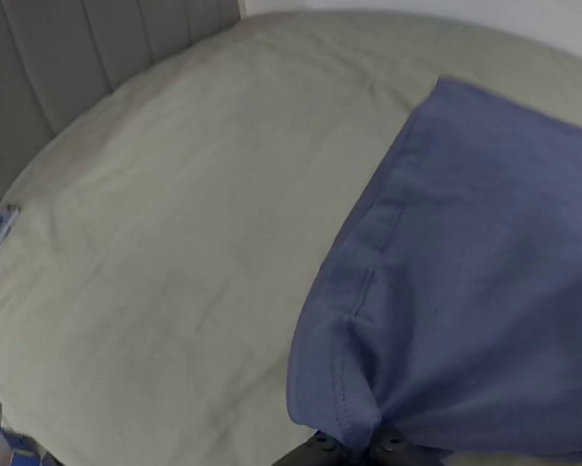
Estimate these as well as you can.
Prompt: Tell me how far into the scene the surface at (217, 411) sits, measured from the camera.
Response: 13.6 cm

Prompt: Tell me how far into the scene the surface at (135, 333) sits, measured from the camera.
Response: 17.7 cm

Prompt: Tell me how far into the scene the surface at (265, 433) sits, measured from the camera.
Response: 12.5 cm

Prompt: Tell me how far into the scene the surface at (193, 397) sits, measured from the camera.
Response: 14.3 cm

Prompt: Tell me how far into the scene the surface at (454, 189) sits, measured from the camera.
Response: 20.7 cm

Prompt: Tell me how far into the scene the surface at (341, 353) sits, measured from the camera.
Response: 12.7 cm

